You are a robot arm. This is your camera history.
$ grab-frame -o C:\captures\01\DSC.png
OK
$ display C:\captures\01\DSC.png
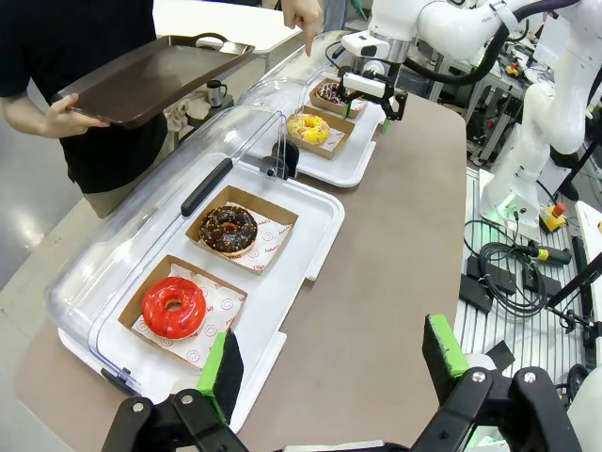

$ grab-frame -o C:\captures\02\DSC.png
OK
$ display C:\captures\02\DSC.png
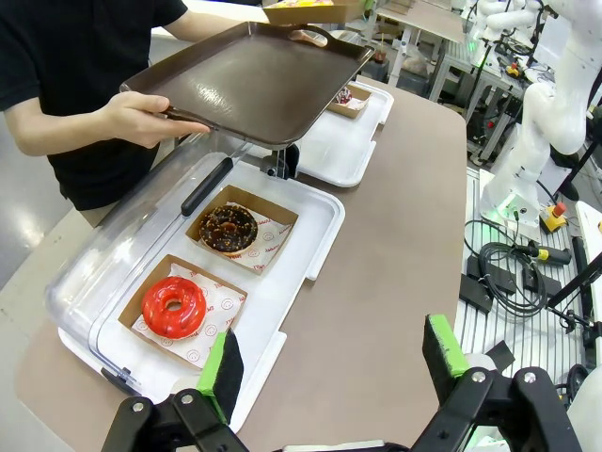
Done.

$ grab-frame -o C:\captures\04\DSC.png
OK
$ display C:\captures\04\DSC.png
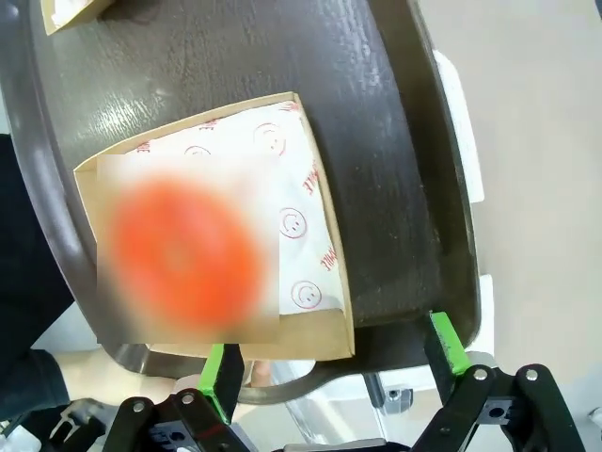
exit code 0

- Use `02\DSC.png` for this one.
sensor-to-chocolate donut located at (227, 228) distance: 53.3 centimetres
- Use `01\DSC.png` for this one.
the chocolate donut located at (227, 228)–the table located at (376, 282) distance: 25.9 centimetres
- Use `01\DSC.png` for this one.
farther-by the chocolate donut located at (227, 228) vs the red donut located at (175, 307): 8.8 centimetres
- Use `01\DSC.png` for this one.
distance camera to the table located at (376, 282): 55.2 centimetres
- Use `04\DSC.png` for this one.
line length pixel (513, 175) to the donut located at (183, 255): 37.2 centimetres
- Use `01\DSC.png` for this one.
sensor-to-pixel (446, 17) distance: 47.0 centimetres
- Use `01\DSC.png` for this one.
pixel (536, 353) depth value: 64.7 centimetres
